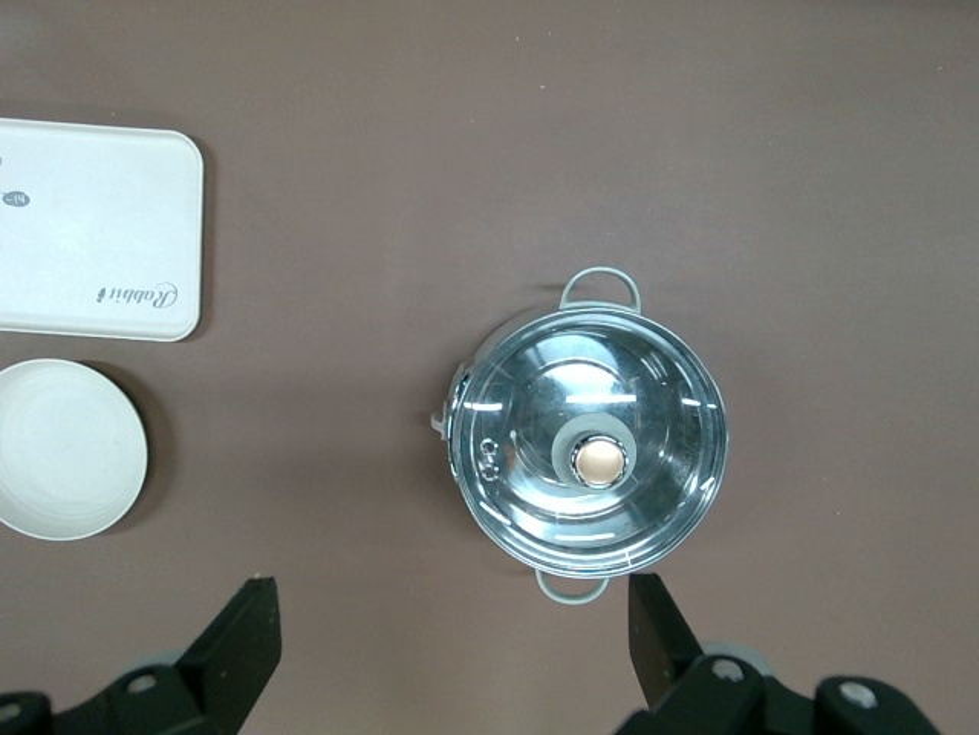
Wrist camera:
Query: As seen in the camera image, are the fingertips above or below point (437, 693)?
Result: In the camera image, the fingertips are above point (437, 693).
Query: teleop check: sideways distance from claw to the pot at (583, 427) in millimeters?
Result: 88 millimetres to the right or so.
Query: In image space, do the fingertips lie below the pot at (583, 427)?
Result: Yes.
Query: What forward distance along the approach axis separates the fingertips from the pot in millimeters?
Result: The pot: 321 millimetres.
